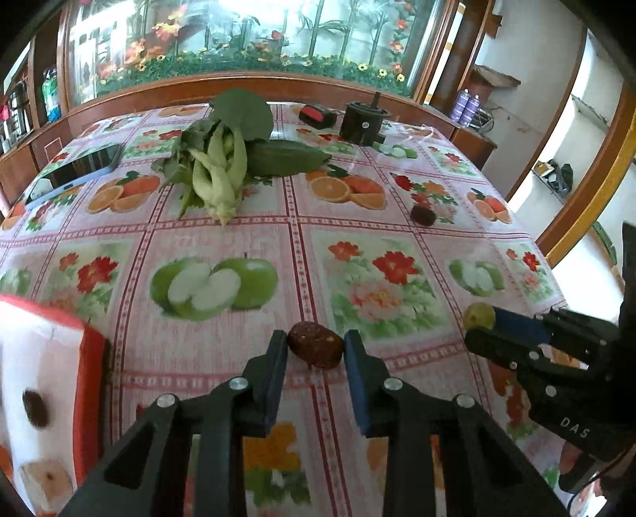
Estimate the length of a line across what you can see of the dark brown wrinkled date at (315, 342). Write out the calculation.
Real size ~ 2.0 cm
Edge pixels: (306, 362), (324, 326)
Size in pixels = sqrt((324 - 306)**2 + (362 - 326)**2) = 40 px
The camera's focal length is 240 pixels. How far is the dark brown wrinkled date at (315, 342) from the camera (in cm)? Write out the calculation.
Distance = focal length * real size / size in pixels = 240 * 2.0 / 40 = 12.0 cm
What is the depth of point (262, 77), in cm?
74.1
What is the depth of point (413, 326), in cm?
15.8
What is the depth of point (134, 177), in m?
0.20
